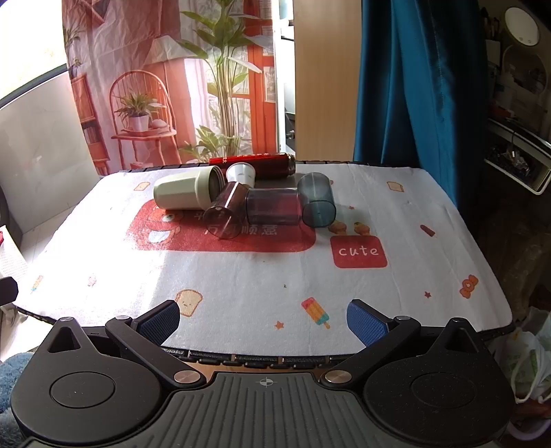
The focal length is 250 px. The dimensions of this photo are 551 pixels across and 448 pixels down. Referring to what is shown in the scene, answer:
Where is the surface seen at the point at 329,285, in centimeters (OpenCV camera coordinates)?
(9.8, 6.8, 37.2)

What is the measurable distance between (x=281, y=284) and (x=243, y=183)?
23.2 centimetres

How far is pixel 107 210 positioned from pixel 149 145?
2.611 ft

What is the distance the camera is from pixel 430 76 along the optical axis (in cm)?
37.3

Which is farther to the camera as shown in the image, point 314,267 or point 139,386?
point 314,267

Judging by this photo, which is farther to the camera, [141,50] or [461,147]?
[141,50]

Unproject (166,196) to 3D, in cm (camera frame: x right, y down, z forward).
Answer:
(-19.4, -8.7, 49.0)

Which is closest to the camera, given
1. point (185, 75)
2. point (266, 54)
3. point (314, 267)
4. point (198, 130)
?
point (314, 267)

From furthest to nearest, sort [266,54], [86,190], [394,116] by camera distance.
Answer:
[86,190], [266,54], [394,116]

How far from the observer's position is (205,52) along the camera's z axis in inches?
31.91

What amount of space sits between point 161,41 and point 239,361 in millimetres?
1196

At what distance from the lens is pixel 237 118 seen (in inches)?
38.85

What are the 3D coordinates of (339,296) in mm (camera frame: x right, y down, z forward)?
(110, 81, 356)

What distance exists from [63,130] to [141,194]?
1.421 metres

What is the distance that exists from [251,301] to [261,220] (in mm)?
167

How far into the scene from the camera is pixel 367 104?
1.988 ft

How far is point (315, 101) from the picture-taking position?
79.9cm

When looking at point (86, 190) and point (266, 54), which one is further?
point (86, 190)

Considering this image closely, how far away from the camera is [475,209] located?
469 millimetres

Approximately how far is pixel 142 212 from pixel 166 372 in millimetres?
549

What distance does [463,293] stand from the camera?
32.4 cm

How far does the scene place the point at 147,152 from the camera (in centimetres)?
122.9

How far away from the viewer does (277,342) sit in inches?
12.23
